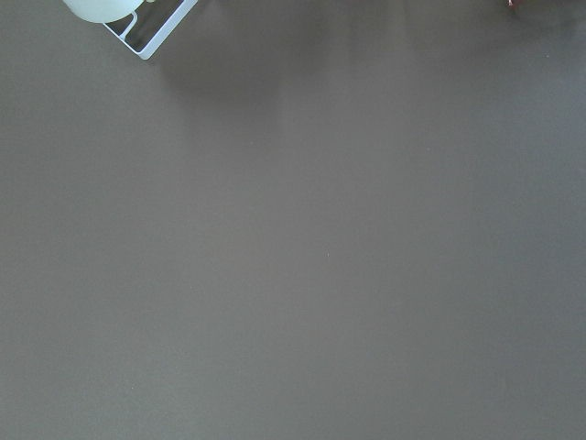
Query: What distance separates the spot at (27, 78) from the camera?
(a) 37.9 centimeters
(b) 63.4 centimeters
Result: a
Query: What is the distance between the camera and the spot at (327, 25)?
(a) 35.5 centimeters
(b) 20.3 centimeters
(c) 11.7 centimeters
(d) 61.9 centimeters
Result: a
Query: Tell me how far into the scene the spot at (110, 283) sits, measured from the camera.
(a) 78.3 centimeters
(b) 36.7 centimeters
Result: b
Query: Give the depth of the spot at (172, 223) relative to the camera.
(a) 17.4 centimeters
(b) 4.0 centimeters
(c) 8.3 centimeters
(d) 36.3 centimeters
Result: d
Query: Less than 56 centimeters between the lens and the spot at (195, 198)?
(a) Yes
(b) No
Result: a
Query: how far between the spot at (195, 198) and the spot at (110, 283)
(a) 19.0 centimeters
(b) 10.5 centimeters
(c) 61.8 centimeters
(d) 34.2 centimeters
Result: b
